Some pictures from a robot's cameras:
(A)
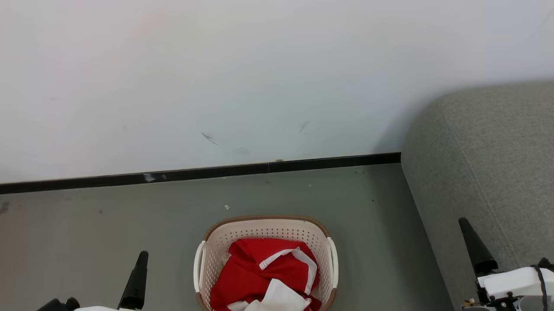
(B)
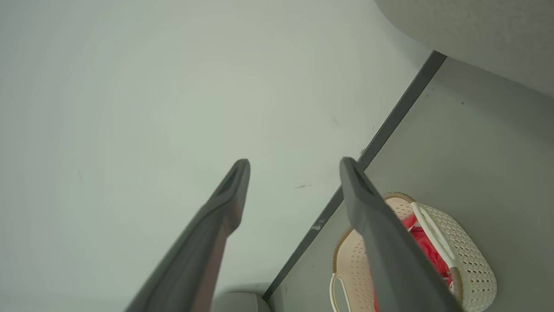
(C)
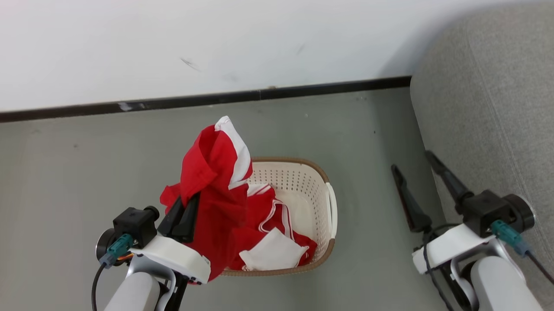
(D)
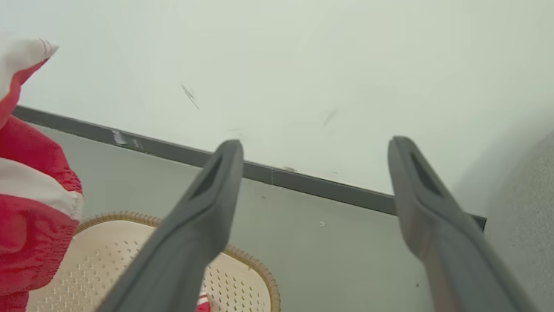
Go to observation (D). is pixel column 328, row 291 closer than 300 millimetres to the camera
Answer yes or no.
No.
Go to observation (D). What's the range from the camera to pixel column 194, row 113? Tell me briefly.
Depth: 682 millimetres.
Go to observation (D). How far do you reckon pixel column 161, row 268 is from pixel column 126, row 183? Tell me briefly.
~721 millimetres
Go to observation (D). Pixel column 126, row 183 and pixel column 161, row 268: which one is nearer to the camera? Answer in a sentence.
I'd say pixel column 161, row 268.
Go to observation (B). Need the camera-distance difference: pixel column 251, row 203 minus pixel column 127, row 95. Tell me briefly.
Roughly 275 millimetres.
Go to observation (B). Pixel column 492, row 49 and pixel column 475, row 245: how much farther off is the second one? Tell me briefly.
Roughly 160 millimetres farther from the camera.
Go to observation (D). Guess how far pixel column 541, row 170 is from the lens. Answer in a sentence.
It's about 369 millimetres away.
